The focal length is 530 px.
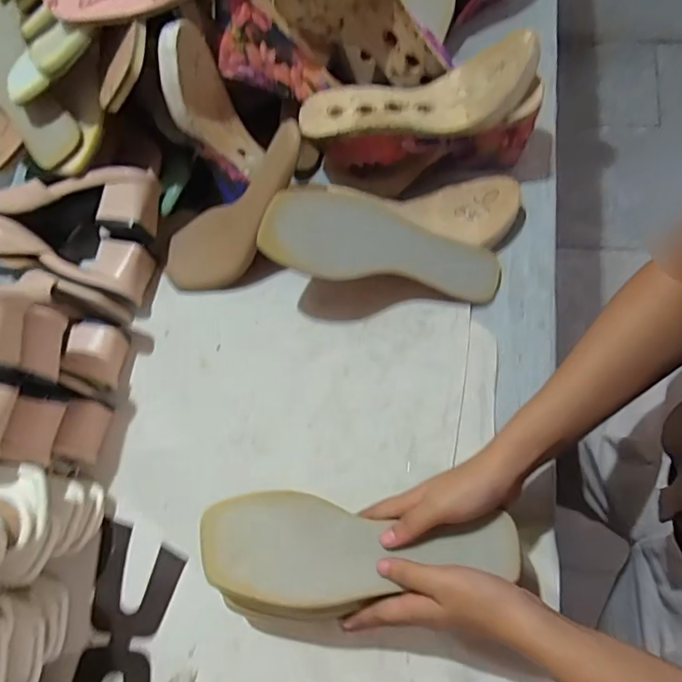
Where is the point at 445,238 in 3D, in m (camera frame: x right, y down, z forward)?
(0.109, -0.104, 0.556)

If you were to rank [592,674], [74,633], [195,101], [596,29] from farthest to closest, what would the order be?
[596,29]
[195,101]
[74,633]
[592,674]

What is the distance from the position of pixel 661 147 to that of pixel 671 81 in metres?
0.204

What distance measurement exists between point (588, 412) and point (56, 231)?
0.576 meters

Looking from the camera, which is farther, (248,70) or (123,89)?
(248,70)

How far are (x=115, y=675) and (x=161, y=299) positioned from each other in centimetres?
38.0

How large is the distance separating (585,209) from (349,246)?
1139 millimetres

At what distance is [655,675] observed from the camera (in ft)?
0.962

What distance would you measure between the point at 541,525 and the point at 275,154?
0.437 metres

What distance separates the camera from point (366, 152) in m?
0.570

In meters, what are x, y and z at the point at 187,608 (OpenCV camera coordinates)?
(-0.145, 0.255, 0.491)

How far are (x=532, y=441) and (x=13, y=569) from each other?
45.2 centimetres

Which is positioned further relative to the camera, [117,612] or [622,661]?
[117,612]

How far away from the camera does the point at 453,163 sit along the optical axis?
0.600 metres

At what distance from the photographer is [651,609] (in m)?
0.511

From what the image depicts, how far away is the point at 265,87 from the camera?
1.966 feet

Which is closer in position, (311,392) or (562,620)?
(562,620)

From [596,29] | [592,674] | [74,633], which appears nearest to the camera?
[592,674]

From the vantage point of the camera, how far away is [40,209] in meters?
0.594

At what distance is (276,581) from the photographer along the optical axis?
0.384 m

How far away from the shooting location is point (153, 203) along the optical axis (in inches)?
22.96

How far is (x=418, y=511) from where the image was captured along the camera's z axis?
1.246 feet

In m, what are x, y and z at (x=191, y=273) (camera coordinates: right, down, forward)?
(-0.164, -0.072, 0.604)
